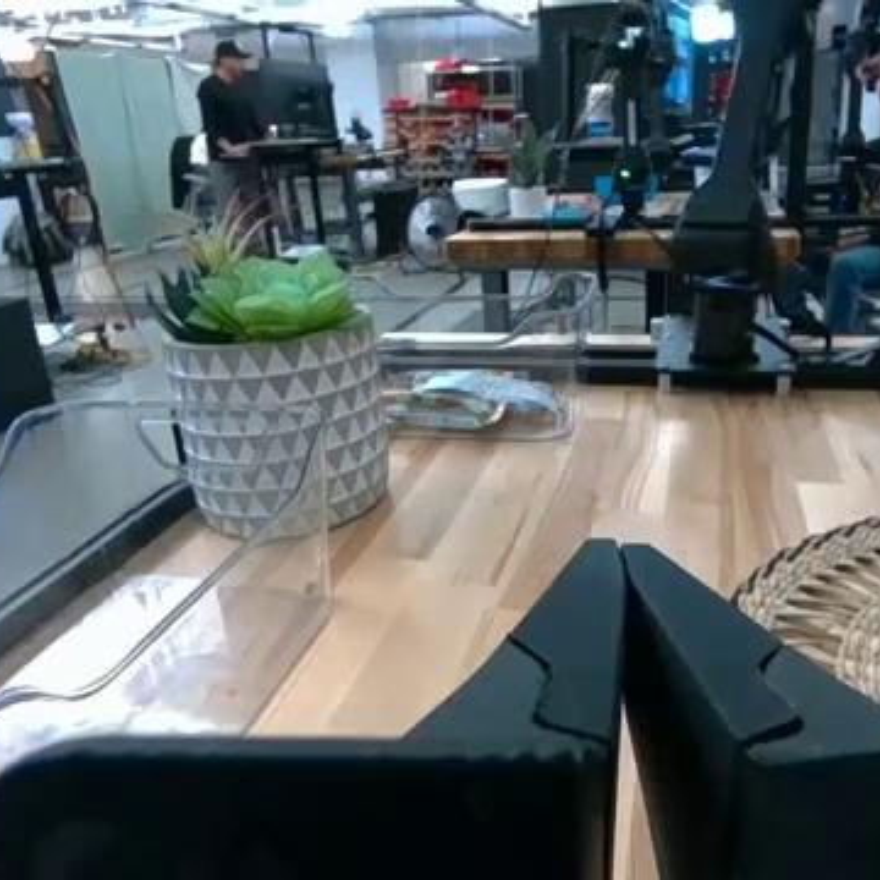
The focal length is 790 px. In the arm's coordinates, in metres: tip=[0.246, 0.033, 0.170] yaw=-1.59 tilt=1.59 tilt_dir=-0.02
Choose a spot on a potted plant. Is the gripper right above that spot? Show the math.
Potted plant: at (272, 341)
Where the gripper would land: below the image
Error right in the image ≈ -0.181 m
Error up in the image ≈ 0.366 m
Image right, in the arm's axes = (cos(yaw), sin(yaw)) = (cos(-1.59), sin(-1.59)) = (-0.019, -1.000)
Image up, in the arm's axes = (-sin(yaw), cos(yaw)) = (1.000, -0.019)
Move = error right × image right + error up × image up = -0.181 × (-0.019, -1.000) + 0.366 × (1.000, -0.019) = (0.369, 0.174) m
Target = tip + move = (0.246, 0.033) + (0.369, 0.174) = (0.615, 0.207) m
Distance to move = √(0.369² + 0.174²) = 0.408 m
Lined up (within 0.02 m)? 0.408 ≥ 0.02, so no
